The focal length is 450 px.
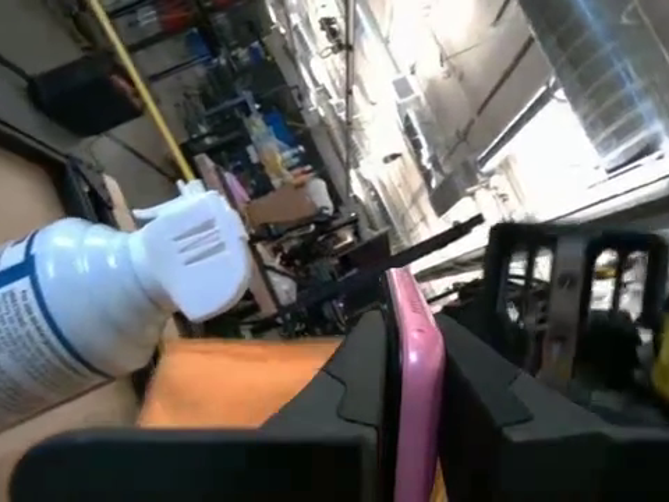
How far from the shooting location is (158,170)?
3.68m

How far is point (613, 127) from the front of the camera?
2436 mm

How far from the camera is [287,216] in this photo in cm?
222.2

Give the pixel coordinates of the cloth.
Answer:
[233, 384]

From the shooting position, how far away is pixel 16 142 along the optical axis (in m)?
0.46

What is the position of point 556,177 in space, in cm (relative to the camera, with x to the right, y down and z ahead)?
(167.3, -55.1, 329.2)

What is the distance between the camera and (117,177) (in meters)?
2.87

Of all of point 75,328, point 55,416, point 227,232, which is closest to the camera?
point 75,328

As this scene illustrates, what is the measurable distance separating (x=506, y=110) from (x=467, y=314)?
160.60 inches

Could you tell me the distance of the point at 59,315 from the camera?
0.15 m

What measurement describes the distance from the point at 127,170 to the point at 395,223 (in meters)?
2.96

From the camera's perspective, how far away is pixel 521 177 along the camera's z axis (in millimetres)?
3786

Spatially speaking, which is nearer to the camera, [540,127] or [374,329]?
[374,329]

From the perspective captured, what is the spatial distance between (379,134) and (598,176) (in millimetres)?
2781

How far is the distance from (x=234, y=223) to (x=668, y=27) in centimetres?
289.7

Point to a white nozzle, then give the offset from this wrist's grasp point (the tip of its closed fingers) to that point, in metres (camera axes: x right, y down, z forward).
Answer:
(197,251), offset (-0.068, -0.020, 0.064)

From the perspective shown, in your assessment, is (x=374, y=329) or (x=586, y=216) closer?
(x=374, y=329)

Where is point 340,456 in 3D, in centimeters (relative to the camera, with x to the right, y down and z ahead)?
(0.1, 1.6, 3.5)

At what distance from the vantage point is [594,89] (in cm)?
247.9
